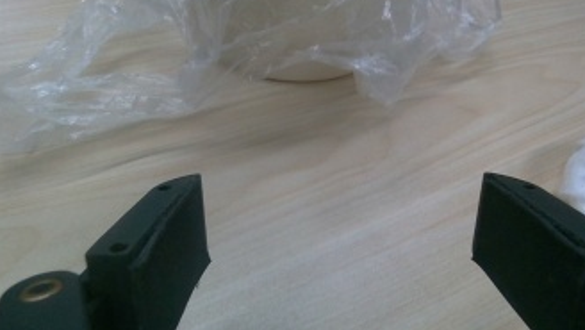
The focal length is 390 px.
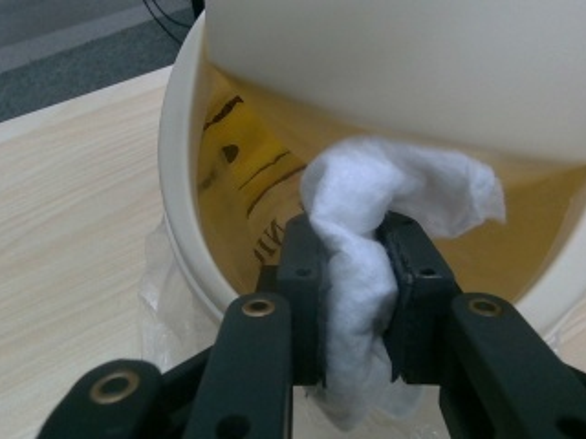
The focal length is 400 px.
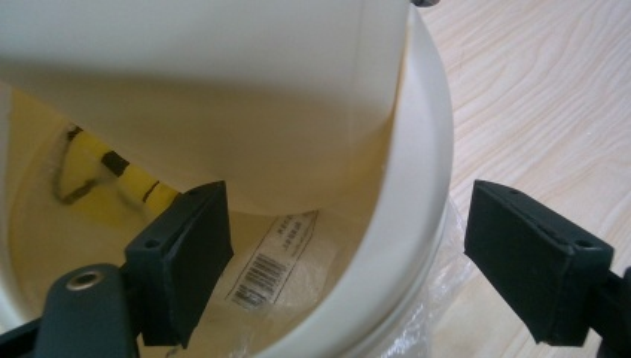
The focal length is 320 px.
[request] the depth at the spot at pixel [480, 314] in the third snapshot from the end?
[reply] 14.6 cm.
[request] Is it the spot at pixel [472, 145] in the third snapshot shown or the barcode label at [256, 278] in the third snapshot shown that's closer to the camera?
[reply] The barcode label at [256, 278] in the third snapshot shown.
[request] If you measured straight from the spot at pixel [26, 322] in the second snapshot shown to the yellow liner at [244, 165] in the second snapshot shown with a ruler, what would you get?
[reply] 16.0 cm.
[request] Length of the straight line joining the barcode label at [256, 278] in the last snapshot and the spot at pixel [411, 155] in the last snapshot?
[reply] 17.1 cm.
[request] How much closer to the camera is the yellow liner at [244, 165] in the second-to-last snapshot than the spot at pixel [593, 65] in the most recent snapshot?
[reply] 13.2 cm.
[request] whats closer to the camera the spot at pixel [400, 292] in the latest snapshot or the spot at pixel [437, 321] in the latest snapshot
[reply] The spot at pixel [400, 292] in the latest snapshot.
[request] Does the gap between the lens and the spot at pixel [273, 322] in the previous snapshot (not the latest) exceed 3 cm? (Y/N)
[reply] Y.
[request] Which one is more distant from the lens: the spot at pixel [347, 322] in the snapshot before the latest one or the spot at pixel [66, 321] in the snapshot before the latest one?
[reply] The spot at pixel [66, 321] in the snapshot before the latest one.
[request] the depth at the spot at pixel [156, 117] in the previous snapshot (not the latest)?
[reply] 30.5 cm.
